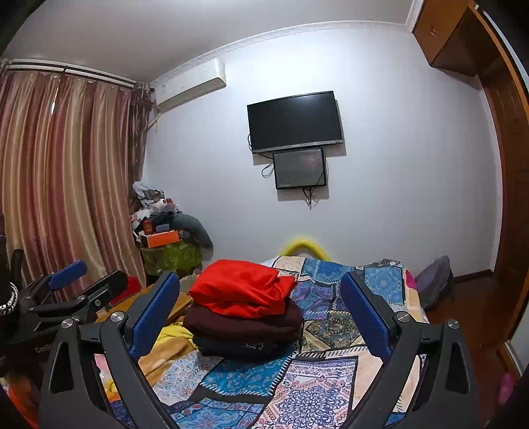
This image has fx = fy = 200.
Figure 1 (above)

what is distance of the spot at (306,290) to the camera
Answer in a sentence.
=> It's about 75.5 centimeters away.
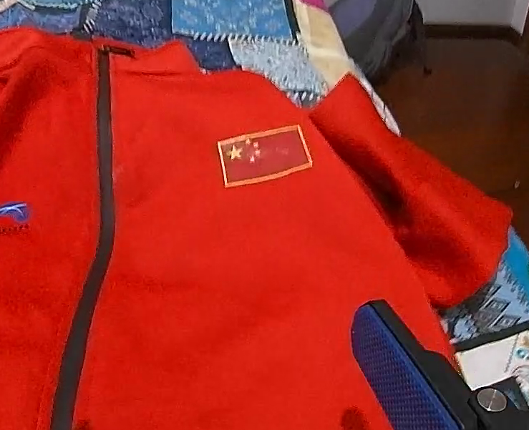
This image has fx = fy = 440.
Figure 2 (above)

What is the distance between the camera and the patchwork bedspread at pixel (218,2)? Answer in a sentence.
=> The camera is 61.9 centimeters from the patchwork bedspread at pixel (218,2).
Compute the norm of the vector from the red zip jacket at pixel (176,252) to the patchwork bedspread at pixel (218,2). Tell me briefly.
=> approx 50.9 centimeters
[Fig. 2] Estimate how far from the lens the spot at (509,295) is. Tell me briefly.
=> Looks like 23.9 centimeters.
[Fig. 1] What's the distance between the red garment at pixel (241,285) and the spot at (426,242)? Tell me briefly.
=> roughly 163.8 centimeters
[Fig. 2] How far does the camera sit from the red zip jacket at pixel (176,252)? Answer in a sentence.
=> Its depth is about 24.4 centimeters.
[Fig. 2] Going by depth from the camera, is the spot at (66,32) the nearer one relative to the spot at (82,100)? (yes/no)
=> no
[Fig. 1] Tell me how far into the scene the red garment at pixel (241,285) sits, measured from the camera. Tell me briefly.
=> Depth: 46.2 centimeters.
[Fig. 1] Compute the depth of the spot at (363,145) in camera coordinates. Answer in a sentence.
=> Its depth is about 133.3 centimeters.
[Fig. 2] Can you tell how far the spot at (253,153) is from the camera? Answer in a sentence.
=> That's 28.1 centimeters.
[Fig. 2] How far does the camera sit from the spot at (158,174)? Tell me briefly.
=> 28.8 centimeters.
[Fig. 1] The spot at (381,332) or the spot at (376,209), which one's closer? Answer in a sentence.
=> The spot at (381,332) is nearer.
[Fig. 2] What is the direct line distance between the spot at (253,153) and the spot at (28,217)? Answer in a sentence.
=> I get 17.1 centimeters.
